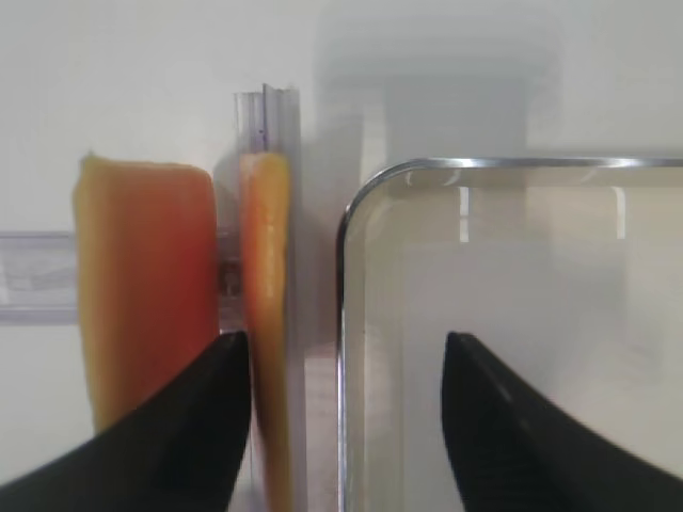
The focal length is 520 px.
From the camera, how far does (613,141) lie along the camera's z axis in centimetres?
18.9

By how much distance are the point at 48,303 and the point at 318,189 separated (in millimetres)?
112

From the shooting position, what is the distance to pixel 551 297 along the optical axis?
202 millimetres

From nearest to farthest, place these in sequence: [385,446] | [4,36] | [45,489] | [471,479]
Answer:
[45,489] < [471,479] < [4,36] < [385,446]

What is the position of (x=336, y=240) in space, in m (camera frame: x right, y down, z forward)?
(-0.002, 0.003, 0.196)

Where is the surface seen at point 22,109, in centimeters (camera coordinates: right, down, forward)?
(-11.4, -4.4, 18.7)

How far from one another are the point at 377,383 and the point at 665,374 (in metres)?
0.113

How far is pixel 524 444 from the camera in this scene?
7.3 cm

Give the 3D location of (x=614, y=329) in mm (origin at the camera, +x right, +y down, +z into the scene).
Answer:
(105, 37, 203)

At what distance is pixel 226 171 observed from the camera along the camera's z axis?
0.622 feet

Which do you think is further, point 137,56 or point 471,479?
point 137,56

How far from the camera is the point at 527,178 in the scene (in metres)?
0.189

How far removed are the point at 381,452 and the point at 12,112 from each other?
0.617 ft

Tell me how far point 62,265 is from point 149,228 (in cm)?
10.2

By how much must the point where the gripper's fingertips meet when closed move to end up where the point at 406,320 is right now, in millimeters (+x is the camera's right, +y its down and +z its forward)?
(24, 6, 82)

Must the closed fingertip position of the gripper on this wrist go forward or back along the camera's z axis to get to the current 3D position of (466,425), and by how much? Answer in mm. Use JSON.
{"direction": "back", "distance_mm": 22}

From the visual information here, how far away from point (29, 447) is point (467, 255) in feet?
0.623

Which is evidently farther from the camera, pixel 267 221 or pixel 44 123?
pixel 44 123

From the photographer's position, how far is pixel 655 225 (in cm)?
19.7

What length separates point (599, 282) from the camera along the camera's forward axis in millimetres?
201

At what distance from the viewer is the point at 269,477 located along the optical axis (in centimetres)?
11.4

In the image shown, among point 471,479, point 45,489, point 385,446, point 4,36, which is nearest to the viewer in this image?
point 45,489

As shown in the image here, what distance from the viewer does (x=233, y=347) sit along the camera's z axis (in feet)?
0.350

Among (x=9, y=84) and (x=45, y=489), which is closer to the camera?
(x=45, y=489)

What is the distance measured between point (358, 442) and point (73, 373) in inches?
4.51

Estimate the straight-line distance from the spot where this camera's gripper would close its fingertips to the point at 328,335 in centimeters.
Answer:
8.2

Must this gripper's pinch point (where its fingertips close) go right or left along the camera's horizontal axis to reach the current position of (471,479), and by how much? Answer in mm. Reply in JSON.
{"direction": "right", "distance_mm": 23}
